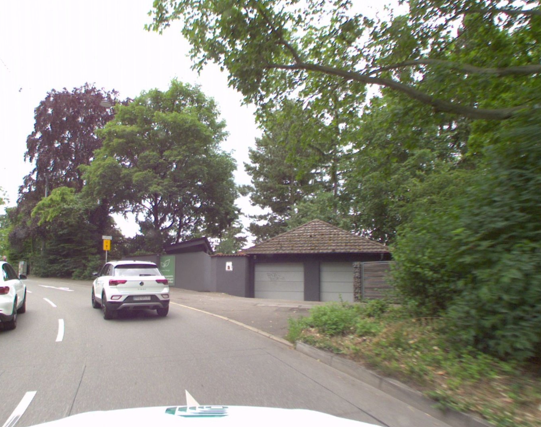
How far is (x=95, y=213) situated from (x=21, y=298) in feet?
87.0

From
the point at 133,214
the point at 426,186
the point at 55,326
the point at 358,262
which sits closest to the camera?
the point at 55,326

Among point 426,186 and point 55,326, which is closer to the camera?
point 55,326

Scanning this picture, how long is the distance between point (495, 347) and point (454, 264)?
1145mm

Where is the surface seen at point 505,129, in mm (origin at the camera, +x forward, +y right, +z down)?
(4844, 2381, -837)

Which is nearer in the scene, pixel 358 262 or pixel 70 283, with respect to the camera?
pixel 358 262

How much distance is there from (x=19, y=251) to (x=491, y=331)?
38.6m

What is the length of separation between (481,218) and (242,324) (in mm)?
5417

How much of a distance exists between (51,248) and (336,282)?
75.8 ft

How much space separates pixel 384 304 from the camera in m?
9.15

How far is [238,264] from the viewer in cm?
1927

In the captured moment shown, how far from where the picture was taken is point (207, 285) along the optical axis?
66.9 ft

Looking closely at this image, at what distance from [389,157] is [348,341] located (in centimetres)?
782

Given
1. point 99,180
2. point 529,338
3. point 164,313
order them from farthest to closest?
1. point 99,180
2. point 164,313
3. point 529,338

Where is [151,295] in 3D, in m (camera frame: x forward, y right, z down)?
(9.07, -2.98, 1.98)

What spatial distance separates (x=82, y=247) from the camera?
27799 mm

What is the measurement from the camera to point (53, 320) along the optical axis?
897 centimetres

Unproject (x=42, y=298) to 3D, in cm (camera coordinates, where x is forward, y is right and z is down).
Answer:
(1387, -916, 331)

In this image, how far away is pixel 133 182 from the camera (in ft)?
66.9

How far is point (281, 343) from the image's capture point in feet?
22.9

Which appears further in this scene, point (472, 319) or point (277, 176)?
point (277, 176)

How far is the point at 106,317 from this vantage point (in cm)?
899

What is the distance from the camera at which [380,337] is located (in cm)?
568
